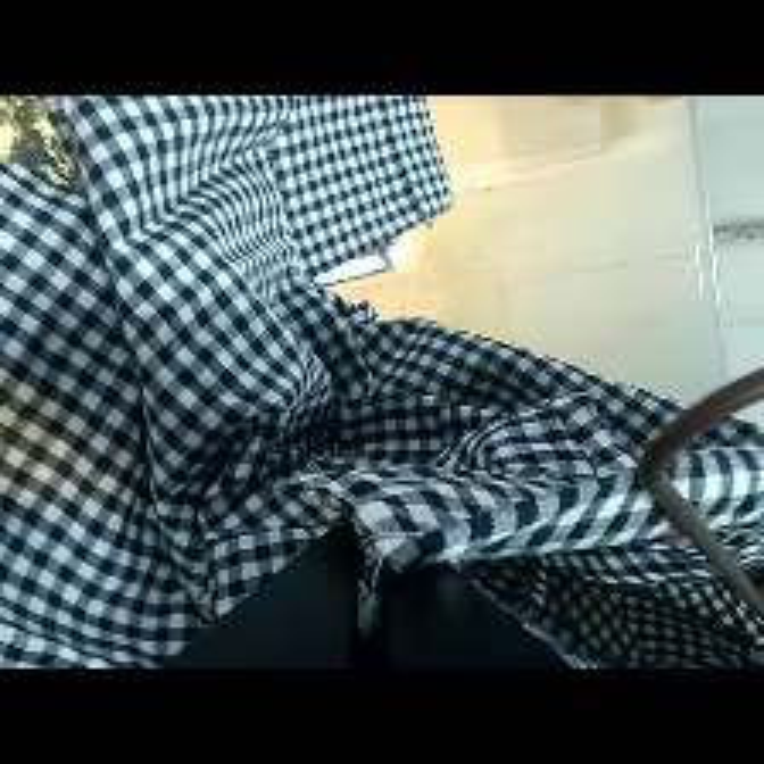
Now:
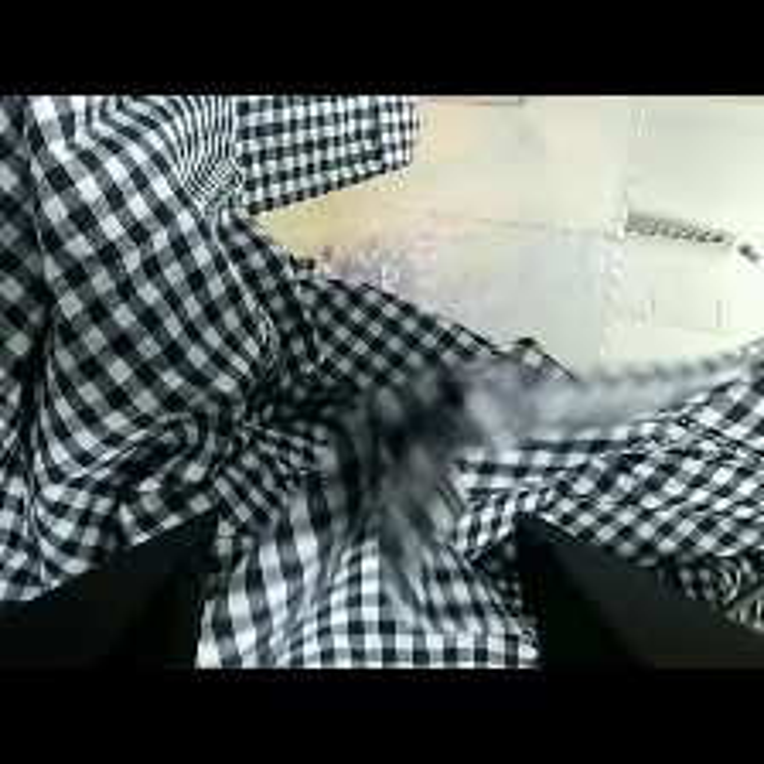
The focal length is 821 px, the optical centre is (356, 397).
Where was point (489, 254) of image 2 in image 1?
[562, 289]
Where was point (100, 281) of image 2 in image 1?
[164, 333]
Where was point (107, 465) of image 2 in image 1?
[197, 478]
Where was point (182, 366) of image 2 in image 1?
[236, 388]
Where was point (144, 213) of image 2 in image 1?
[190, 278]
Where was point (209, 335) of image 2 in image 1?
[257, 364]
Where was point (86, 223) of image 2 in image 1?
[147, 293]
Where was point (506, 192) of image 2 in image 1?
[567, 231]
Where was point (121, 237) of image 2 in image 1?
[174, 298]
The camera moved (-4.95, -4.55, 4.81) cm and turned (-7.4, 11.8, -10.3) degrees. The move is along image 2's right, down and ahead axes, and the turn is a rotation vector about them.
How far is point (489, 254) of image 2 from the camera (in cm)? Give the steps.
Match in image 1: (562, 289)
Lens distortion: small
Corrected for the turn = (562, 289) rotated by (7.4, -11.8, 10.3) degrees = (417, 208)
Disparity in x = 417 - 489 = -72 px
Pixels from centre = 417 - 356 = 61 px
Depth = (focal length · move right - pixels from centre · move ahead) / disparity = (821 · (-4.95) - 61 · 4.81) / (-72) = (-4063.95 - 293.41) / (-72) = -4357.36 / (-72) = 60.5 cm
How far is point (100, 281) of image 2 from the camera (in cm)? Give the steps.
Match in image 1: (164, 333)
Lens distortion: small
Corrected for the turn = (164, 333) rotated by (7.4, -11.8, 10.3) degrees = (-6, 163)
Disparity in y = 163 - 281 = -118 px
Pixels from centre = 163 - 397 = -234 px
Depth = (focal length · move down - pixels from centre · move ahead) / disparity = (821 · (-4.55) - (-234) · 4.81) / (-118) = (-3735.55 - (-1125.54)) / (-118) = -2610.01 / (-118) = 22.1 cm
